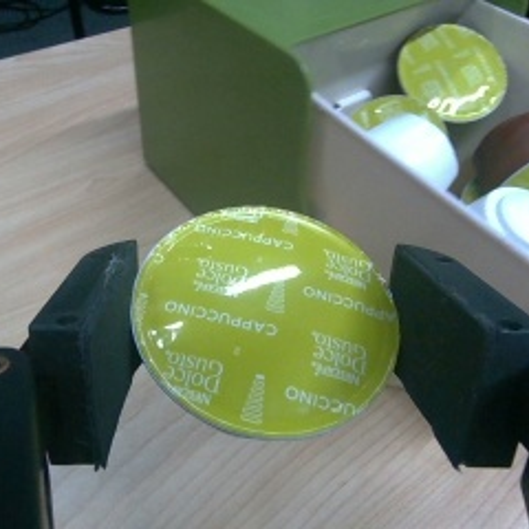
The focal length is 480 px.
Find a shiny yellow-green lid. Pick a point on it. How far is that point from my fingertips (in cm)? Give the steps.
Where the fingertips would meet: pixel (261, 296), depth ≈ 11.4 cm
Shiny yellow-green lid: pixel (452, 67), depth ≈ 23.0 cm
Ahead = object depth - fingertip depth = 23.0 - 11.4 = 11.6 cm
Right of the fingertips ≈ 10.3 cm
Down from the fingertips ≈ -10.3 cm
Straight-line distance = √(ahead² + right² + down²) = √(11.6² + 10.3² + (-10.3)²) = 18.6 cm
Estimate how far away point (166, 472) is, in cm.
19.9
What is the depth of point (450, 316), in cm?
7.8
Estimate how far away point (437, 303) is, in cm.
8.2
